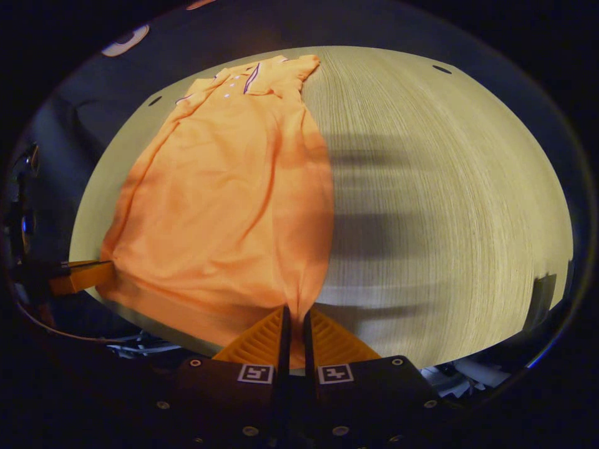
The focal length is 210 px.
- What's the distance to pixel 164,130 from the camera position? Measure in cm. Number only.
= 23.3
- How far into the scene is pixel 169,305, counting from the camera? Measure in cm. Number only.
= 15.3
- So which is further, pixel 227,246 or pixel 165,211?
= pixel 165,211
- In the actual world, pixel 227,246 is how far from pixel 359,159? Measure in cm. Number only.
= 14.6
- Say the depth of pixel 359,159. Measure in cm. Number only.
= 17.0
- How far is pixel 169,305 located from pixel 235,191? Measure in cm. Number only.
= 14.6
- How far is pixel 128,250 from me, looking through this camera? Measure in cm. Number only.
= 17.4
- What's the camera's distance to pixel 235,191? Measure in cm. Number only.
= 17.4
